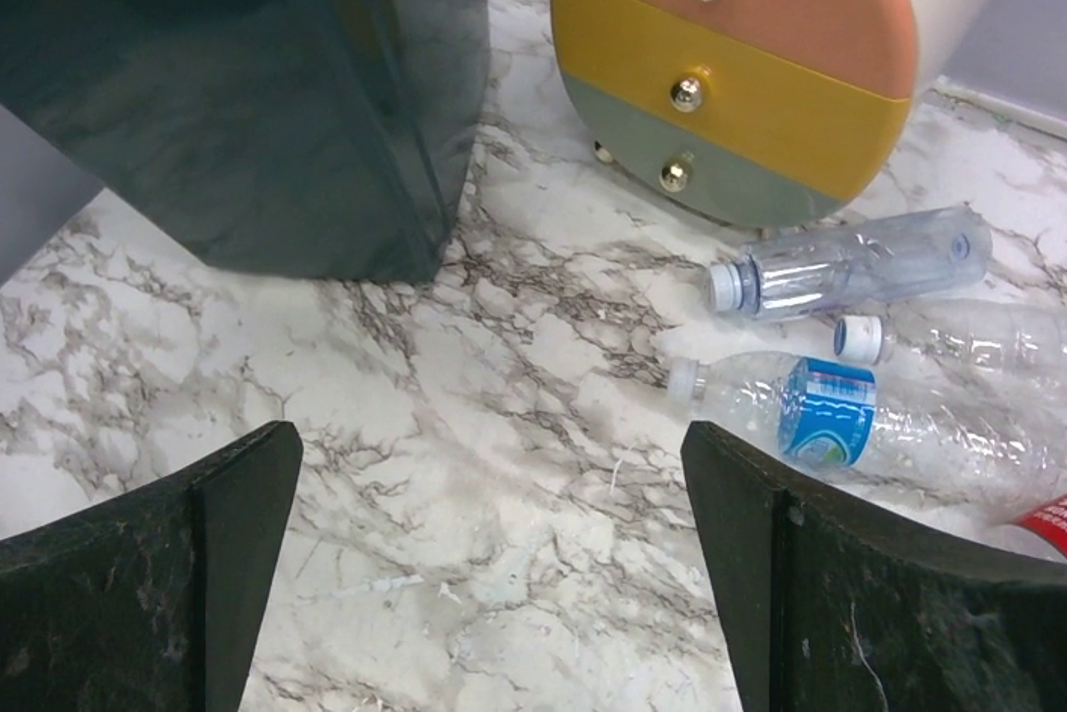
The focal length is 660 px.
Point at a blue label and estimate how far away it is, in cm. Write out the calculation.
Location: (830, 393)
Edges: (816, 465), (837, 364)
Span in pixels = √((837 − 816)² + (465 − 364)²) = 103 px
Actual span ≈ 6.2 cm
Depth = focal length × actual span ÷ span in pixels = 660 × 6.2 ÷ 103 = 39.7 cm
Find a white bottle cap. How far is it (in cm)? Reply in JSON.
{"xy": [857, 334], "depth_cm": 41.4}
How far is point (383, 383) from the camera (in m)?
0.49
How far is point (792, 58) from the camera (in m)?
0.34
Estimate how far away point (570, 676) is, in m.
0.40
